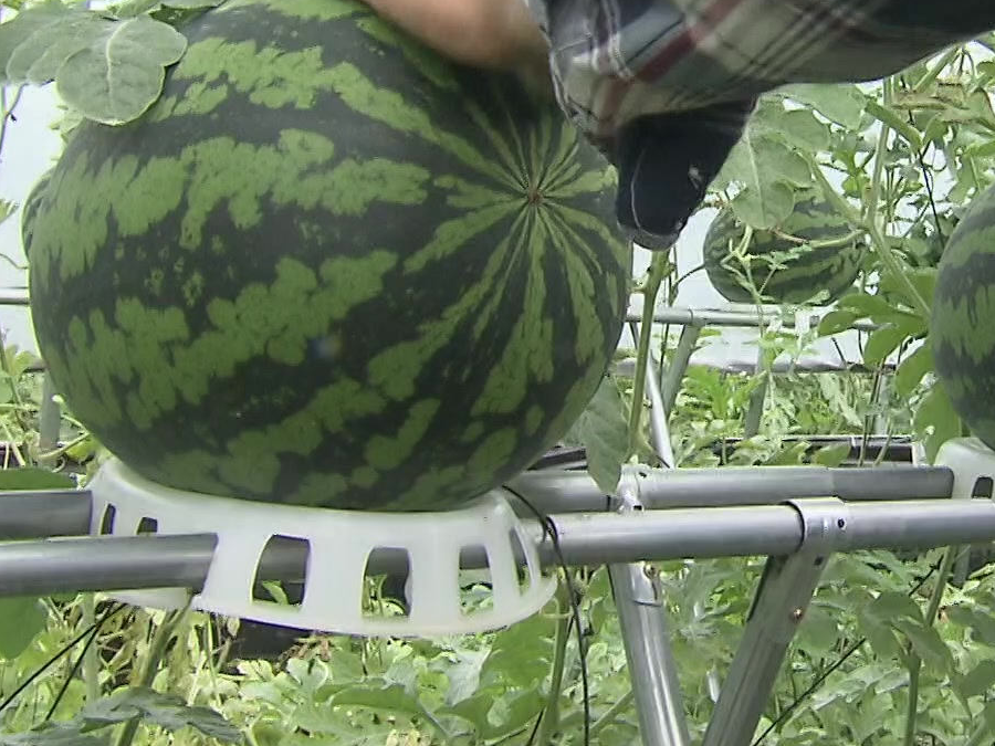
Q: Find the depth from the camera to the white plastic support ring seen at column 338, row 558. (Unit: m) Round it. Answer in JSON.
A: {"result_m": 0.94}
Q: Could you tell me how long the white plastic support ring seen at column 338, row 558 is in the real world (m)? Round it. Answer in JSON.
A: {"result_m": 0.21}
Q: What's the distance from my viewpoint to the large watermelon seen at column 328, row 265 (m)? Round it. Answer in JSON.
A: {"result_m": 0.97}
